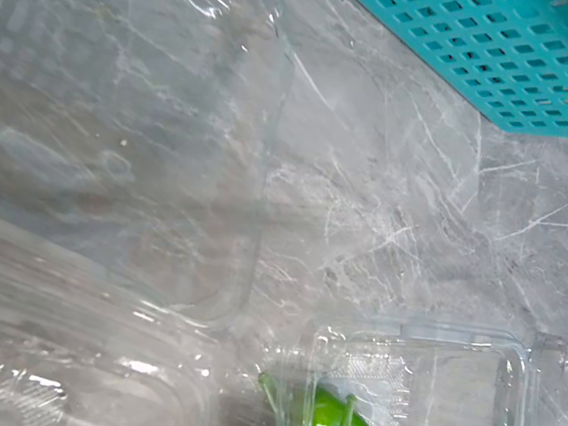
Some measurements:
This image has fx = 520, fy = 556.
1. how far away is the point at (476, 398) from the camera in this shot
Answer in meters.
0.279 metres
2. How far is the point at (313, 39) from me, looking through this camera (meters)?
0.229 metres
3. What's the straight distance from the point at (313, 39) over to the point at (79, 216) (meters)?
0.117 metres
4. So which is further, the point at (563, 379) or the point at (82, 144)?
the point at (563, 379)
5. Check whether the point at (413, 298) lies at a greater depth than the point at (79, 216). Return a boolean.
true
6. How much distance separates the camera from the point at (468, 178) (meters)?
0.285 metres
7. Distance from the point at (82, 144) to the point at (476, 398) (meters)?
0.234 metres
